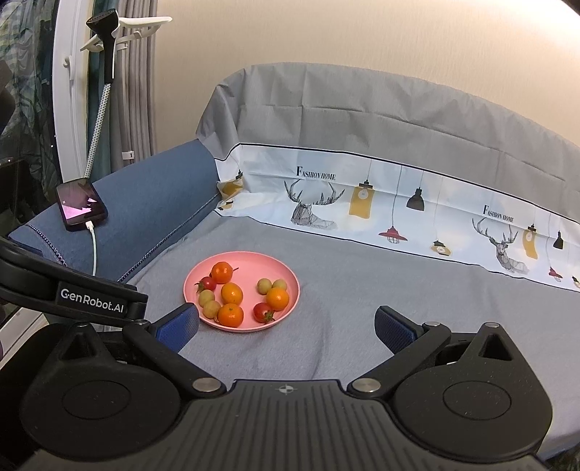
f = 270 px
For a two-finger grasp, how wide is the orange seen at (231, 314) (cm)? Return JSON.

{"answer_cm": 4.0}

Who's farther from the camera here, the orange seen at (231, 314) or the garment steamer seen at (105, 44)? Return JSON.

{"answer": "garment steamer"}

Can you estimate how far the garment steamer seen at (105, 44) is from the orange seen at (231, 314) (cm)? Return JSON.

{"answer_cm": 90.7}

